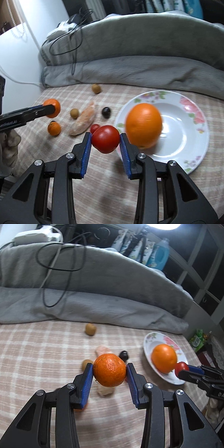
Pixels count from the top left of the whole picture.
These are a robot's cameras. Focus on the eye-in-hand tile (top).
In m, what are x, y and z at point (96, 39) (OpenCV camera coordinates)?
(-0.045, -0.228, 0.274)

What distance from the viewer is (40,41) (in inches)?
14.07

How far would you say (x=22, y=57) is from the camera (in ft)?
1.023

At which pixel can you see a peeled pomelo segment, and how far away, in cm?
(84, 120), 22.7 cm

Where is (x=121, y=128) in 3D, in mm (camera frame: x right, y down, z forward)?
(16, 29, 190)

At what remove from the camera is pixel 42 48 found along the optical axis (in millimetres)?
364

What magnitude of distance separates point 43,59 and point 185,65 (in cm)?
58.6

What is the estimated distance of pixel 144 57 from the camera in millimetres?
259

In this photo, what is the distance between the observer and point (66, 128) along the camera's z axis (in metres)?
0.257

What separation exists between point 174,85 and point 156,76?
57mm

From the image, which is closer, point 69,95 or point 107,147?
point 107,147

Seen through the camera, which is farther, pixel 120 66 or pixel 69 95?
pixel 69 95

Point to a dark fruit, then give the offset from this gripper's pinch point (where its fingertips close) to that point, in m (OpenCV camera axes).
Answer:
(105, 112), offset (-0.006, -0.032, 0.109)

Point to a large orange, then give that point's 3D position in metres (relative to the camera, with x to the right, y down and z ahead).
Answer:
(143, 125), at (0.043, 0.018, 0.140)

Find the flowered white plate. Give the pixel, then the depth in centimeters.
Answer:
(188, 136), 15.5 centimeters

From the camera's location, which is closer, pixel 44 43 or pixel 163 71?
pixel 163 71

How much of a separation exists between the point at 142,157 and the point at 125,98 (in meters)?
0.211

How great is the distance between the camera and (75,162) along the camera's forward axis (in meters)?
0.074

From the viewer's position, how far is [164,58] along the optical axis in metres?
0.234

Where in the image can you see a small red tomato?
[94, 128]

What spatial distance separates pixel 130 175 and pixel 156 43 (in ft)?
0.973

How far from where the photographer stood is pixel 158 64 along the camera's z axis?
24.3cm
